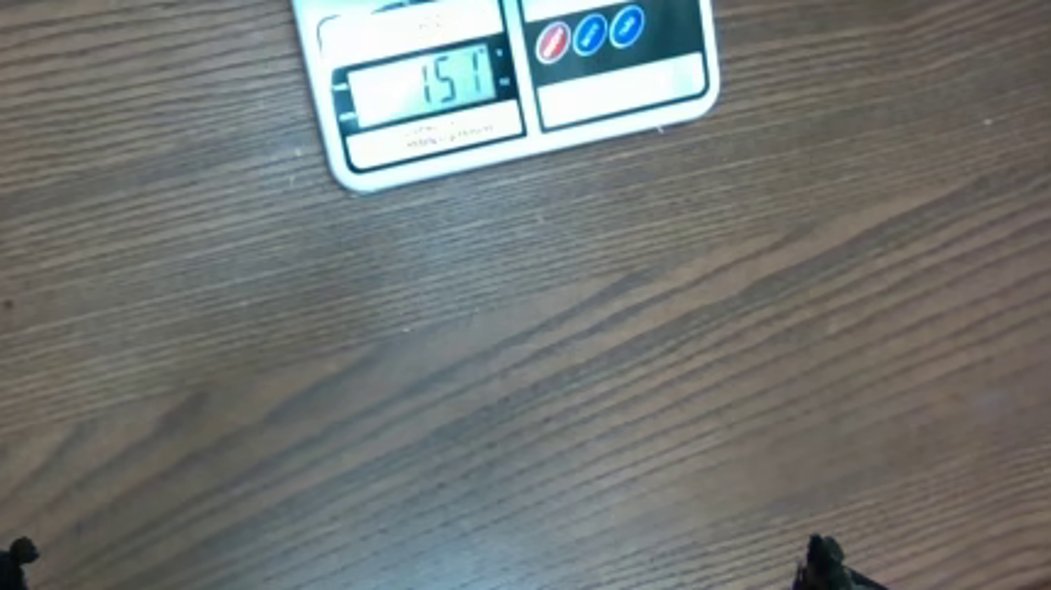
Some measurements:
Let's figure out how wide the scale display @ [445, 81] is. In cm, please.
2.1 centimeters
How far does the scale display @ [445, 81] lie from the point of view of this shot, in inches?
11.5 inches
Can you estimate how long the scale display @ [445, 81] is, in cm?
5.1 centimeters
